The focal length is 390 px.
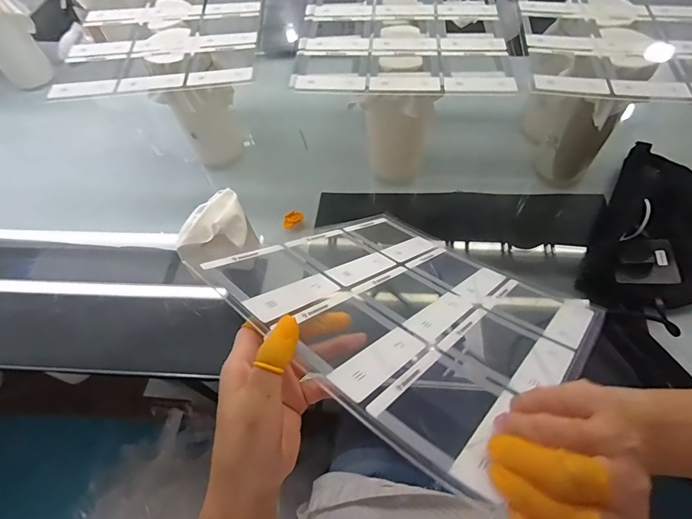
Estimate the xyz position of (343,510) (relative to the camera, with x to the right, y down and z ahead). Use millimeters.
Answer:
(-2, 306, 480)

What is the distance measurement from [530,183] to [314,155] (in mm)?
450

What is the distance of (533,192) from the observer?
2.275 feet

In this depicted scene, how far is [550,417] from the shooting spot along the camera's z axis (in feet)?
0.649

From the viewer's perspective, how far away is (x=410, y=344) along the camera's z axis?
30.2 centimetres

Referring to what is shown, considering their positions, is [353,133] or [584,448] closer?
[584,448]

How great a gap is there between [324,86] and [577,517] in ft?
1.578

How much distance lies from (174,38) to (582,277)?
0.718 m

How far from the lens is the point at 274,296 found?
319 mm

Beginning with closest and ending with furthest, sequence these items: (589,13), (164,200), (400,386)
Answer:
(400,386)
(589,13)
(164,200)

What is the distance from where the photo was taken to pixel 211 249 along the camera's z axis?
517mm

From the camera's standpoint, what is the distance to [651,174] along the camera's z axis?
0.621m

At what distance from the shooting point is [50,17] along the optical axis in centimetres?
112.3

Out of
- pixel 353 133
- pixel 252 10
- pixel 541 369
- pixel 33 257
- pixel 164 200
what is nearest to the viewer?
pixel 541 369

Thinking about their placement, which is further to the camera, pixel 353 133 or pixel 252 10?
pixel 353 133

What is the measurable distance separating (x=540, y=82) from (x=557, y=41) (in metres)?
0.112

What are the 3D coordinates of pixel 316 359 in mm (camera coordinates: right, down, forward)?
(-20, 68, 270)

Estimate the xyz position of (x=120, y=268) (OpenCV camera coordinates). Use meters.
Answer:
(-0.990, 0.037, 1.767)

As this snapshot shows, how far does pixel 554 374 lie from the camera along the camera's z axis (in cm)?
29.7

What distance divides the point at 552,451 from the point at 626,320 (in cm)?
43.3

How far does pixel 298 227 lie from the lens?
654mm

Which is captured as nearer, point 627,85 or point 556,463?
point 556,463

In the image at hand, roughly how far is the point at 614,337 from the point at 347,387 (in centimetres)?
45.2
